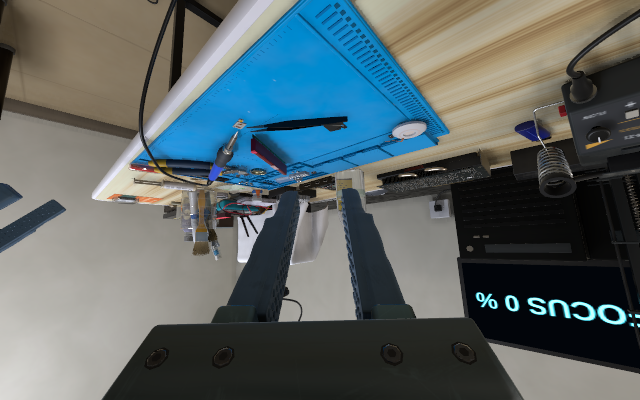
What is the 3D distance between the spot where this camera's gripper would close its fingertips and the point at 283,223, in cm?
4.9

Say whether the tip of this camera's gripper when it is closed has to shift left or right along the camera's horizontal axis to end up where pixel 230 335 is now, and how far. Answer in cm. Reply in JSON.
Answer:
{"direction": "left", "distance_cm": 2.2}

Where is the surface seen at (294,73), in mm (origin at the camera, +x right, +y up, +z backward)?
(-22, 109, -206)

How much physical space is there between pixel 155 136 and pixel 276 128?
0.17 m

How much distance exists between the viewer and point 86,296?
5.005ft

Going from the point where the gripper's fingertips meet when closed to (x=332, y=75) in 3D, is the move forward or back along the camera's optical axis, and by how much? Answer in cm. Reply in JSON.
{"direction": "forward", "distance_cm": 4.2}

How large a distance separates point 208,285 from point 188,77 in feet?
7.34

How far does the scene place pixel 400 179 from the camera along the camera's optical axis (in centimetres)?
52.6

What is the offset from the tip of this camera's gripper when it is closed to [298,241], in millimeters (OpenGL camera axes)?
(-75, -144, -657)

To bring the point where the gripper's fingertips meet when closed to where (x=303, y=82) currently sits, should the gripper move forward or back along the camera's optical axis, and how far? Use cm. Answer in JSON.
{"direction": "forward", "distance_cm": 5.0}

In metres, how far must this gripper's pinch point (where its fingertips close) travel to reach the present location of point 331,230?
1.41

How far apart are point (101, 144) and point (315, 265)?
1.74 metres

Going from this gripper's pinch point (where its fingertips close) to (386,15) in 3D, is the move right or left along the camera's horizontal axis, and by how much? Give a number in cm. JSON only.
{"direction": "right", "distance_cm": 4.4}

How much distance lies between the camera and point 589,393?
2.563ft

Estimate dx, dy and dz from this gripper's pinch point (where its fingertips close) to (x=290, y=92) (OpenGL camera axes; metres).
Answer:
(-0.029, 0.105, -0.064)

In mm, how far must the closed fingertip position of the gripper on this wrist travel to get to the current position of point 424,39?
145

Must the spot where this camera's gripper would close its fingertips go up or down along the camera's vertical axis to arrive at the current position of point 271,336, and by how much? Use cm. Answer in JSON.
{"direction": "down", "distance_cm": 3.2}

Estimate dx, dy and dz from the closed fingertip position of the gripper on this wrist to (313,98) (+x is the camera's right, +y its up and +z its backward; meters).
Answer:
(-0.007, 0.104, -0.075)

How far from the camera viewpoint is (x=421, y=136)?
33.0cm

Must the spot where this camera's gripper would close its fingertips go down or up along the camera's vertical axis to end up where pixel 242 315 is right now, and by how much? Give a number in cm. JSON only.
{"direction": "down", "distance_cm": 3.4}
